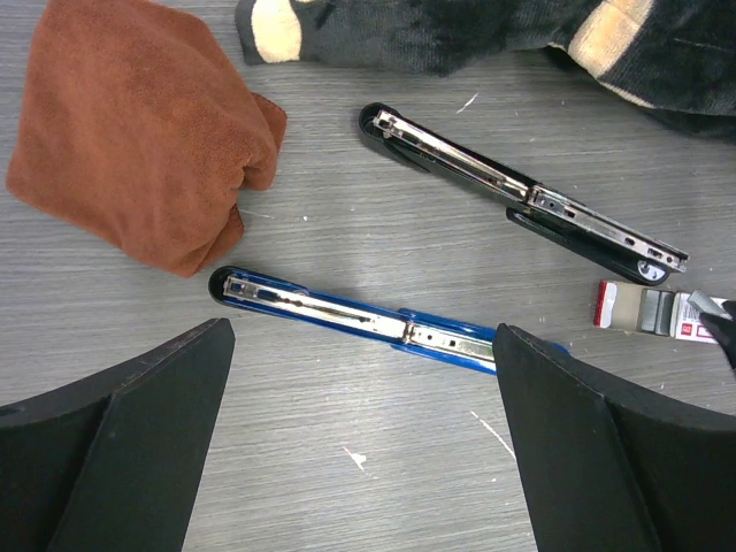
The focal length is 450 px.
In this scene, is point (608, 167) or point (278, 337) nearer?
point (278, 337)

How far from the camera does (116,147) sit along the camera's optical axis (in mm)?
268

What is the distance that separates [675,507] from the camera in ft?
0.21

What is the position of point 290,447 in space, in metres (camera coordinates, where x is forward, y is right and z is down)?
(0.338, -0.058, 0.128)

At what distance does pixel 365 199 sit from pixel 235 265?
4.30 inches

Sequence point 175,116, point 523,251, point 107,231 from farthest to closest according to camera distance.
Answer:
point 523,251
point 107,231
point 175,116

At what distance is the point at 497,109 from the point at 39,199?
336 mm

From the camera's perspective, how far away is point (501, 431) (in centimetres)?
36.4

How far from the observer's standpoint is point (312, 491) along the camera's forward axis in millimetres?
341

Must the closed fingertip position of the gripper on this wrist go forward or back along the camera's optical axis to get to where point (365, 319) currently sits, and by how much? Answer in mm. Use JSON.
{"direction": "forward", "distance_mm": 171}

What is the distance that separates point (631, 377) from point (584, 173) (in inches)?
7.04

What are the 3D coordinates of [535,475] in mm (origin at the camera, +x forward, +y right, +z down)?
(113, 42, 50)

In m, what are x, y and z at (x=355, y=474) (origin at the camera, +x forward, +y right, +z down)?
(0.346, -0.009, 0.151)

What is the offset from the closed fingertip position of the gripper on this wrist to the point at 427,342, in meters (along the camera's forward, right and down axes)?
(0.179, 0.045, 0.030)

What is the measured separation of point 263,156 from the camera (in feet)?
0.84

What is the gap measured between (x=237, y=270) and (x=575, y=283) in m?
0.27

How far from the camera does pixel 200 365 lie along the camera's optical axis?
120 millimetres

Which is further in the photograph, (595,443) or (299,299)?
(299,299)

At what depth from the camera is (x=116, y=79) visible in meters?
0.25

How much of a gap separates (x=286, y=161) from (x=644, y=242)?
28.6 cm

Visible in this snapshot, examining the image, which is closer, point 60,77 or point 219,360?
point 219,360

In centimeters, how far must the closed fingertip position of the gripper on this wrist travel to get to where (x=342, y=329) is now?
17.4

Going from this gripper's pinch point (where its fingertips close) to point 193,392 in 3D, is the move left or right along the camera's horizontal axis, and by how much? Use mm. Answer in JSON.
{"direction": "left", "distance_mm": 43}

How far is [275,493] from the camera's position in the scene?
0.34m

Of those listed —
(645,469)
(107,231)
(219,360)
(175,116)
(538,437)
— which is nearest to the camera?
(645,469)

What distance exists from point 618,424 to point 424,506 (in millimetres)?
318

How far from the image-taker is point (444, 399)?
35.7cm
